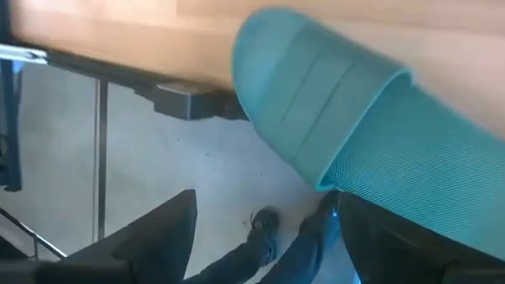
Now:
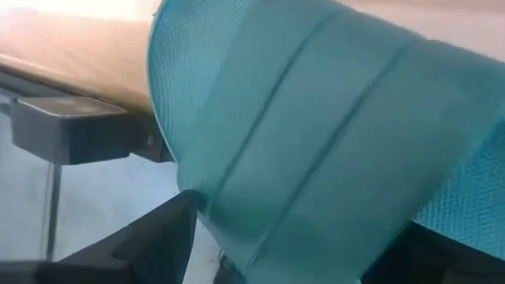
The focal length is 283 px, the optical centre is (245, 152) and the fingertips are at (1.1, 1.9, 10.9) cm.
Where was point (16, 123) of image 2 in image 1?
[157, 99]
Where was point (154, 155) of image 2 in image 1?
[229, 116]
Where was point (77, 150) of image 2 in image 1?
[192, 111]
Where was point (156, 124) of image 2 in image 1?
[236, 97]
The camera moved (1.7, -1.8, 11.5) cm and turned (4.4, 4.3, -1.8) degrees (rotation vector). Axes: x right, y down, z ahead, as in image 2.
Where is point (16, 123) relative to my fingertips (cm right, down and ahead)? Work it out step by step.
Same point in image 1: (157, 99)
Lens distortion: small
Without the rotation = (157, 99) rotated by (-4.4, -4.3, 1.8) degrees = (136, 117)
Parallax in x = 136 - 16 = 120 px
Pixels from centre = 136 - 245 = -109 px
Depth = (focal length * move right - pixels from centre * move ahead) / parallax = (283 * 1.7 - (-109) * 11.5) / 120 = (481.1 - (-1253.5)) / 120 = 1734.6 / 120 = 14.5 cm
Right of the camera ≈ -11.9 cm
Down from the camera ≈ -1.5 cm
From the fingertips = (right, down, depth) - fingertips = (-11.9, -1.5, 14.5) - (1.1, 1.9, 10.9) = (-13.0, -3.4, 3.6) cm
Between the fingers? no
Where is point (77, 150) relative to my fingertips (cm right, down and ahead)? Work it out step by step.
Same point in image 1: (192, 111)
Lens distortion: small
Without the rotation = (192, 111) rotated by (-4.4, -4.3, 1.8) degrees = (171, 131)
Parallax in x = 171 - 77 = 94 px
Pixels from centre = 171 - 245 = -74 px
Depth = (focal length * move right - pixels from centre * move ahead) / parallax = (283 * 1.7 - (-74) * 11.5) / 94 = (481.1 - (-851)) / 94 = 1332.1 / 94 = 14.2 cm
Right of the camera = (x - centre x) * depth / focal length = (77 - 245) * 14.2 / 283 = -8.4 cm
Down from the camera = (y - centre y) * depth / focal length = (150 - 152) * 14.2 / 283 = -0.1 cm
From the fingertips = (right, down, depth) - fingertips = (-8.4, -0.1, 14.2) - (1.1, 1.9, 10.9) = (-9.5, -2.0, 3.3) cm
Between the fingers? no
